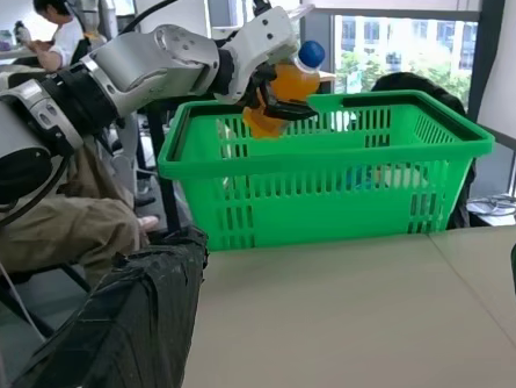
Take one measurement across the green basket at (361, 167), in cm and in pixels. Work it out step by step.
True span ≈ 34.2 cm
Edges: (169, 178), (471, 161)
Span in the image = √((471 − 169)² + (178 − 161)²) = 302 px
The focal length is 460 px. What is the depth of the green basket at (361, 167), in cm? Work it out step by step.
Distance = focal length × true span / span in the image = 460 × 34.2 / 302 = 52.1 cm
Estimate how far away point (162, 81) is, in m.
0.396
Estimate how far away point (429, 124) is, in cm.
67.3
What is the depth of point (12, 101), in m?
0.357
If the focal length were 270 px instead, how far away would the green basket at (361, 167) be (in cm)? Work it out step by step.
Distance = focal length × true span / span in the image = 270 × 34.2 / 302 = 30.6 cm
